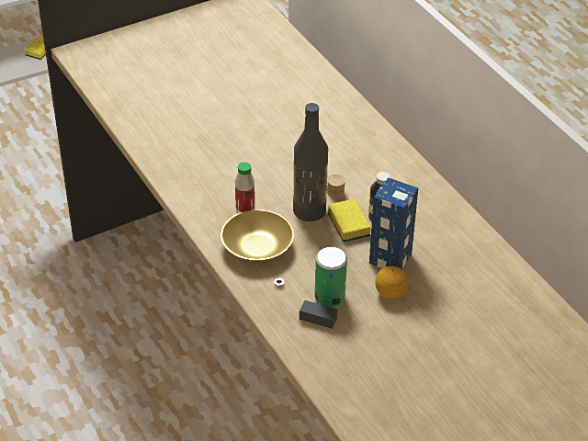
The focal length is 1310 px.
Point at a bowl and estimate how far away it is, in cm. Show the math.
Position in the image: (257, 235)
Opposite edges: (221, 235), (293, 235)
Size in the image = 293 − 221 = 72 px
Physical size ≈ 15.9 cm
Distance = focal length × physical size ÷ size in the image = 1310 × 15.9 ÷ 72 = 289.3 cm
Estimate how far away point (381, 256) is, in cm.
285.0
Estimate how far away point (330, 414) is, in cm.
257.5
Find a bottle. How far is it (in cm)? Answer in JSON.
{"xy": [244, 188], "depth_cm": 292.9}
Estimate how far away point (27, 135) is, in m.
4.305
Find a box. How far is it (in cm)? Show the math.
Position in the image: (393, 224)
Opposite edges: (372, 221), (414, 225)
Size in the image = √((414 − 372)² + (225 − 221)²) = 42 px
Physical size ≈ 9.5 cm
Distance = focal length × physical size ÷ size in the image = 1310 × 9.5 ÷ 42 = 296.3 cm
